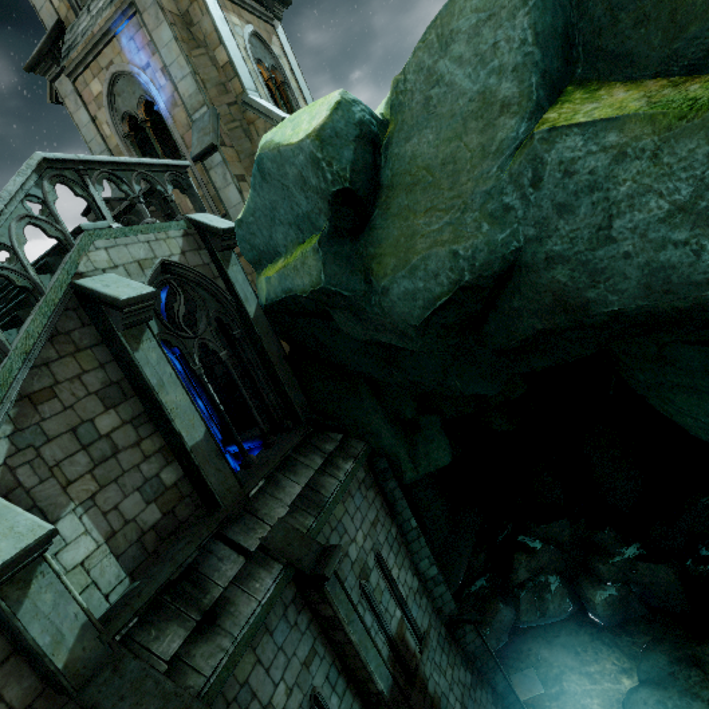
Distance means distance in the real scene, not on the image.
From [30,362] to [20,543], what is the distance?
8.54 feet

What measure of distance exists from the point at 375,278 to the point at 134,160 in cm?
605

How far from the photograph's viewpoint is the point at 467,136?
4795 mm

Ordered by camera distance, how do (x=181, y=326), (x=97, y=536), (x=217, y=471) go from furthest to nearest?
(x=181, y=326), (x=217, y=471), (x=97, y=536)

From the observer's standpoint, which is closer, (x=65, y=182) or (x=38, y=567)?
(x=38, y=567)

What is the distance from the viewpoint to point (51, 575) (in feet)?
17.2

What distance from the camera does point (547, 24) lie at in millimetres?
4234

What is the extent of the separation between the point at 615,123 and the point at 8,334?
7678 millimetres

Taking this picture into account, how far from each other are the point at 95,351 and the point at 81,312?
67 cm

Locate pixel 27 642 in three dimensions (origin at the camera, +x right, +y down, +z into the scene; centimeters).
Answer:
(-381, 337, 488)

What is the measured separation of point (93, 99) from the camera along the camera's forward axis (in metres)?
14.2

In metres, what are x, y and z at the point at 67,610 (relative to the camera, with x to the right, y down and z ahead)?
(-3.59, 3.22, 5.26)

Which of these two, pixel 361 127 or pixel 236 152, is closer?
pixel 361 127

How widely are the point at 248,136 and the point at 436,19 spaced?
981 cm

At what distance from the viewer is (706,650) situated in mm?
10727

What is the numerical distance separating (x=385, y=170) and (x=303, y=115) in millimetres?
1234

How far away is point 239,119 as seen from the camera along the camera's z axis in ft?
43.5

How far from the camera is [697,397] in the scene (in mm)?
8401

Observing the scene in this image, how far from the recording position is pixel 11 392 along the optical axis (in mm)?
5888

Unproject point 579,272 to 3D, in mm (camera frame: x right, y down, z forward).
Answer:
(2269, -810, 4325)

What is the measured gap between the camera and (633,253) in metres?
3.85

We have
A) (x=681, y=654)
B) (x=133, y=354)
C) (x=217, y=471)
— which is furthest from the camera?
(x=681, y=654)

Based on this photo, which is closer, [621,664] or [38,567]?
[38,567]
